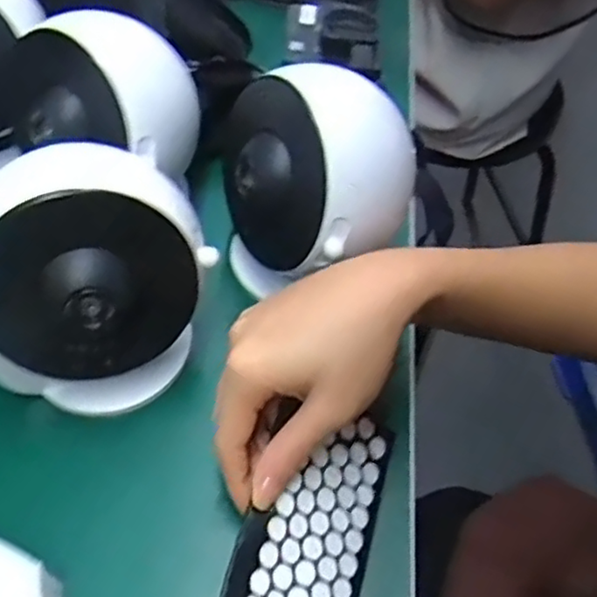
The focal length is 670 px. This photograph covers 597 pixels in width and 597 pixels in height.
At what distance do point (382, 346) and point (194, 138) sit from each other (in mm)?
185

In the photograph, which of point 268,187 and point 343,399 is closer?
point 343,399

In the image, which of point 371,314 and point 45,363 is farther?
point 45,363

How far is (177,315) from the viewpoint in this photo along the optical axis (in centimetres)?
31.1

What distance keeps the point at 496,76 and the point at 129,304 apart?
2.270 feet

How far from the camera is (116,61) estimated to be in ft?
1.084

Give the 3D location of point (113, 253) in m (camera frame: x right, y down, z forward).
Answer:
(-0.080, -0.019, 0.286)

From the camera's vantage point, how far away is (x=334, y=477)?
304 millimetres

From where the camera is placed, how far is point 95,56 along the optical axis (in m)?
0.322

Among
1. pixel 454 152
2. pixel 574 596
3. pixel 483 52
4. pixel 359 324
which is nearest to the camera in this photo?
pixel 359 324

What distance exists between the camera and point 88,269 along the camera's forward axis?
0.286m

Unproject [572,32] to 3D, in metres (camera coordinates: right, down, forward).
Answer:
(0.322, -0.313, 0.776)

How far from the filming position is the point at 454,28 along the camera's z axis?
75.2 cm

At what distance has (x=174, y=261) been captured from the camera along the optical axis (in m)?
0.297

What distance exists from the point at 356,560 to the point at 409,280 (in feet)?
0.414

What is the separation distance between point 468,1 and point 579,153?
2.333ft

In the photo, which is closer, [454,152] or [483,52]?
[483,52]

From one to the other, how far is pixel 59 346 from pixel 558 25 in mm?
687

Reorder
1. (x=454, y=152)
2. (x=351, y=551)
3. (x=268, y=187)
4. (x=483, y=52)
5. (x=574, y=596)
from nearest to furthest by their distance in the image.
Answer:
(x=351, y=551) → (x=268, y=187) → (x=574, y=596) → (x=483, y=52) → (x=454, y=152)

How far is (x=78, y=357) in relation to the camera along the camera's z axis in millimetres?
306

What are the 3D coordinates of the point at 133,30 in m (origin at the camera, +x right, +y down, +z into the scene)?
(-0.088, -0.143, 0.351)

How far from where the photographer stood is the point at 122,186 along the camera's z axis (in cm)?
27.8

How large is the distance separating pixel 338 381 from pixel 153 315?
0.097m
